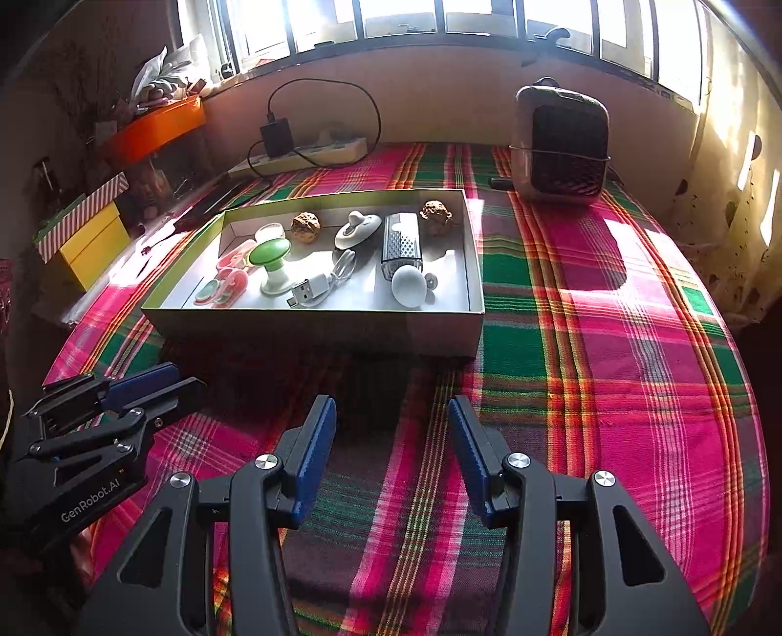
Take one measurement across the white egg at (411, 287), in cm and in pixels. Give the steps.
Real size: about 2.3 cm
Edges: (391, 287), (427, 287)
Apparent size = 427 - 391 = 36 px
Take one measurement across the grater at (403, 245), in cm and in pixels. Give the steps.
Real size: about 2.6 cm
Edges: (382, 248), (419, 243)
Apparent size = sqrt((419 - 382)^2 + (248 - 243)^2) = 37 px
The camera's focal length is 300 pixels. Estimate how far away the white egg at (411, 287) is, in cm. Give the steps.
Depth = focal length * real size / apparent size = 300 * 2.3 / 36 = 19.2 cm
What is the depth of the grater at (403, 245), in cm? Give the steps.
Depth = focal length * real size / apparent size = 300 * 2.6 / 37 = 21.1 cm
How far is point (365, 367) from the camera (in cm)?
16.7
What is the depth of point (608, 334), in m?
0.161
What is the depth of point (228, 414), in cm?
15.4
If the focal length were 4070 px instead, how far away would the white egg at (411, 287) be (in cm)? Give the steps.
Depth = focal length * real size / apparent size = 4070 * 2.3 / 36 = 260.0 cm
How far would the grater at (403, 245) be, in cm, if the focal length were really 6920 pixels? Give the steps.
Depth = focal length * real size / apparent size = 6920 * 2.6 / 37 = 486.3 cm
